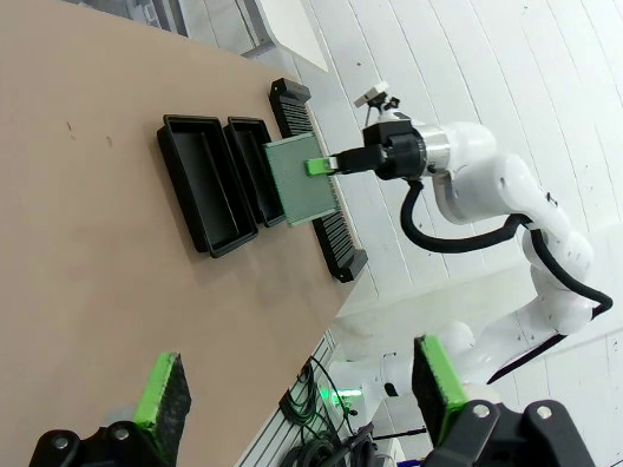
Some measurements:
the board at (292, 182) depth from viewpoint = 58 cm
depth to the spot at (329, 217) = 98 cm
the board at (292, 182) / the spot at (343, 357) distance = 77 cm
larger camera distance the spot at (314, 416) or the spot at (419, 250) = The spot at (419, 250)
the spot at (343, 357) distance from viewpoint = 121 cm
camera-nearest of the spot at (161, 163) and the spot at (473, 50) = The spot at (161, 163)
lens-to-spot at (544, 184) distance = 182 cm
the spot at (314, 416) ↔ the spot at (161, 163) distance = 71 cm
